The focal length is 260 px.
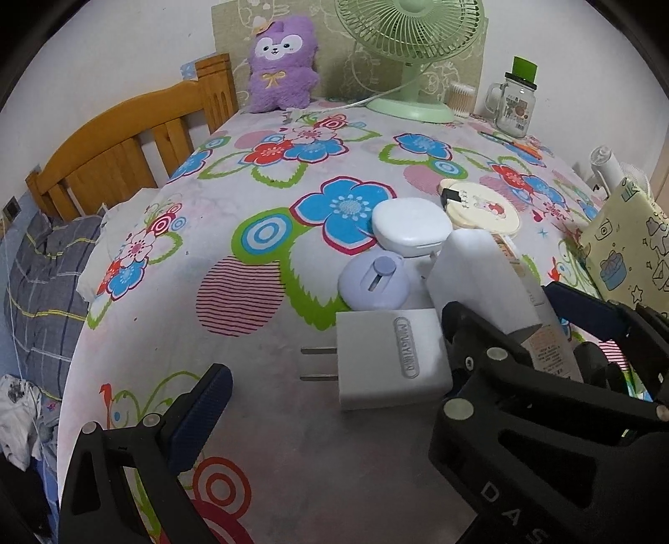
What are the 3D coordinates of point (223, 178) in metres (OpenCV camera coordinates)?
(-0.117, -0.118, 0.228)

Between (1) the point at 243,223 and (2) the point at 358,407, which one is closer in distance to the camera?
(2) the point at 358,407

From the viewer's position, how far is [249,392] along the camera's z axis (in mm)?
111

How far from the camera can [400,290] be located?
5.48 inches

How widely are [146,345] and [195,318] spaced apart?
0.039m

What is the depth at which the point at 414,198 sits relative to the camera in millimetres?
170

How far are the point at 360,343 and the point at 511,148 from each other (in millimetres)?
450

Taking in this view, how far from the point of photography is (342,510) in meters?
0.079

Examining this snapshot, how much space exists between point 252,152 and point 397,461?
32.2 centimetres

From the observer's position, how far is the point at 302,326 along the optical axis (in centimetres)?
13.2

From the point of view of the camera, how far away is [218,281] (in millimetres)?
149

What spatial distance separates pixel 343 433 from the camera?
0.330ft

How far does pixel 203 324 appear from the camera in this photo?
0.131 m

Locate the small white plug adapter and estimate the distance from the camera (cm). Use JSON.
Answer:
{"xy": [391, 360], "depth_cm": 9.7}

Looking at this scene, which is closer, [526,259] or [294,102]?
[526,259]

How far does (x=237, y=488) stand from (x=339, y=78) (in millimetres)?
638

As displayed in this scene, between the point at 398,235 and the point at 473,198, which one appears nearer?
the point at 398,235

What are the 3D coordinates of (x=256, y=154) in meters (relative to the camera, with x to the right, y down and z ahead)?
(-0.094, -0.160, 0.258)
